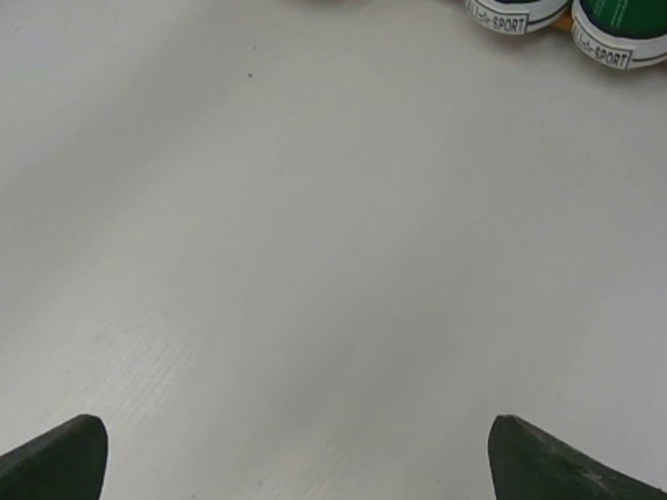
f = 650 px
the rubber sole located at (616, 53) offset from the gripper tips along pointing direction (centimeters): 26.5
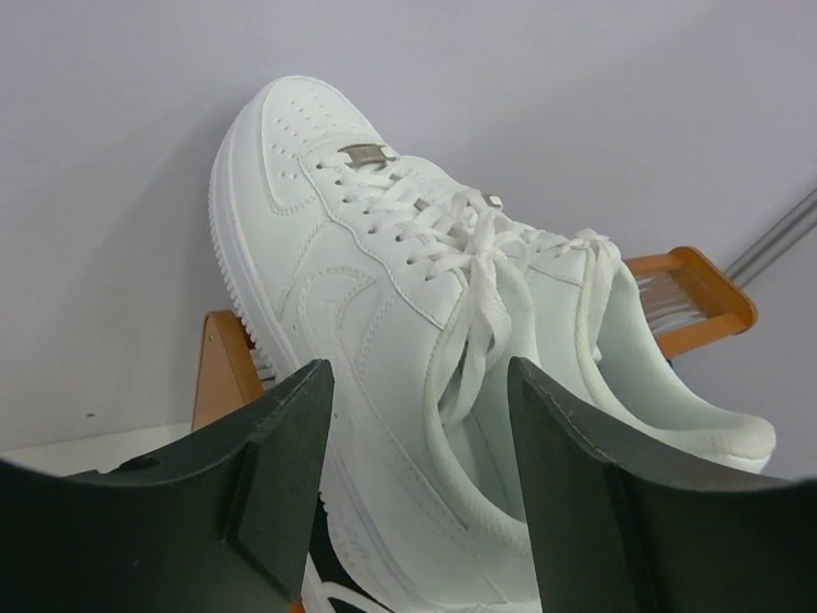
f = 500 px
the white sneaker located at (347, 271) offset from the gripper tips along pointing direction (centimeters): 6.1
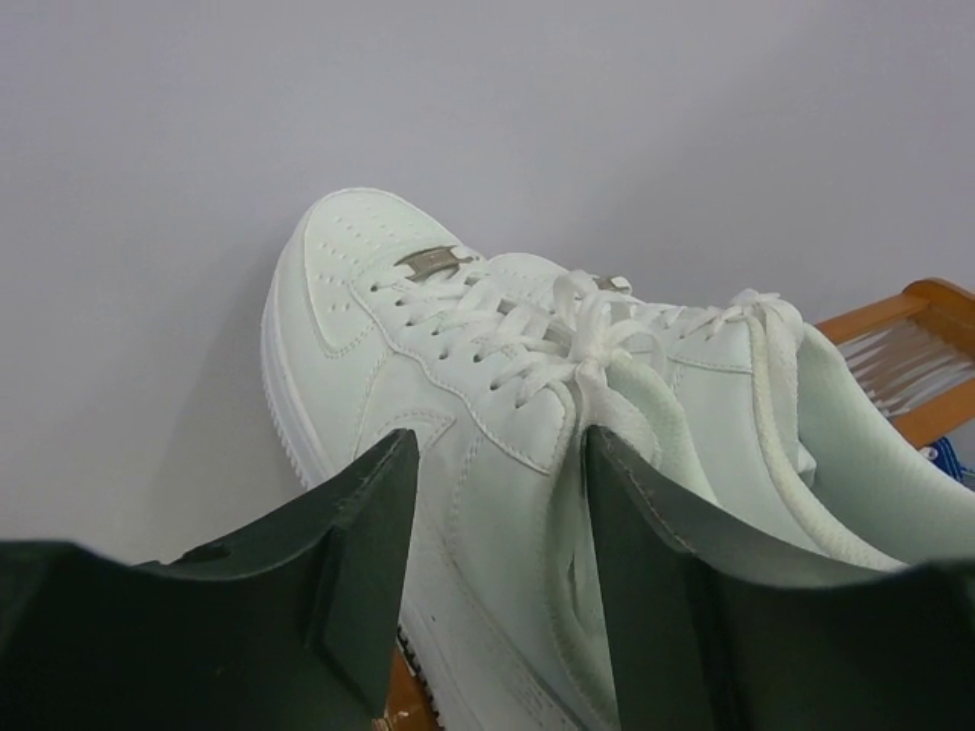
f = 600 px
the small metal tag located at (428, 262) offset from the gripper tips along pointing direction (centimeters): 9.2
